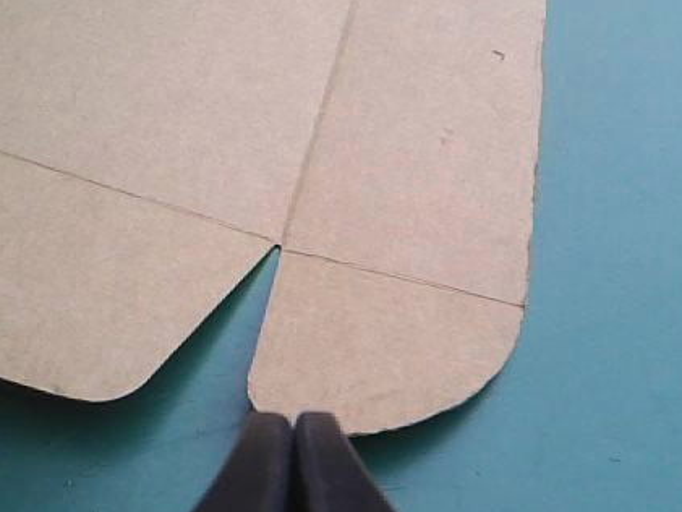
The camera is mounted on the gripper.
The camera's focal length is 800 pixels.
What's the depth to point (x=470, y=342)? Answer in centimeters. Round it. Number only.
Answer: 30
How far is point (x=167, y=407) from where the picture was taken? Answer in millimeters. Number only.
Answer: 274
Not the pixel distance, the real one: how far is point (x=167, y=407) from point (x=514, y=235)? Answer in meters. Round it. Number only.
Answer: 0.15
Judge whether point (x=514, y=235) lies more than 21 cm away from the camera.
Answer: Yes
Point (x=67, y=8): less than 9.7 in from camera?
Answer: No
